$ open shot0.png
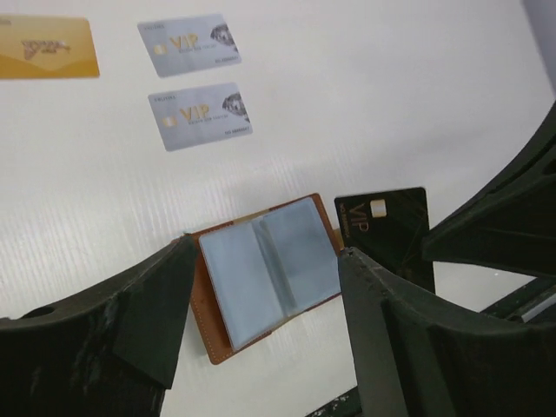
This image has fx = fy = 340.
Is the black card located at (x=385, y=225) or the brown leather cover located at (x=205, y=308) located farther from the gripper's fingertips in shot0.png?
The brown leather cover
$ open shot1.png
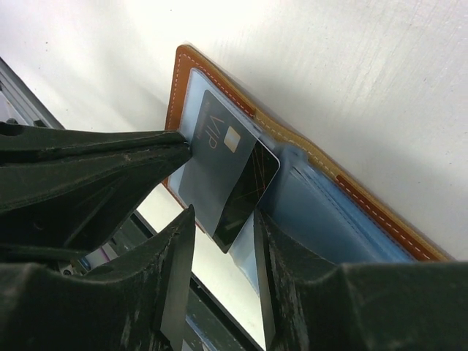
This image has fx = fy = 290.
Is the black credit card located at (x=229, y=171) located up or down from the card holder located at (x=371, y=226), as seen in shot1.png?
Up
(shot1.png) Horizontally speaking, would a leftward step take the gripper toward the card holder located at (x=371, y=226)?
Nope
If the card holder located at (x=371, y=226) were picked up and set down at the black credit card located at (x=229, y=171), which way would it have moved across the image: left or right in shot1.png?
Left
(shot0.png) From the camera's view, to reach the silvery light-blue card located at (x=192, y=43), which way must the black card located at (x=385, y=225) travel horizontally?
Left
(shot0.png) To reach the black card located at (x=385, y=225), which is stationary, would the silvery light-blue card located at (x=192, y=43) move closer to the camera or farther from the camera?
Closer
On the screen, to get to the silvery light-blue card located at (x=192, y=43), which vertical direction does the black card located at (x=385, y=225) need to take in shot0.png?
Up
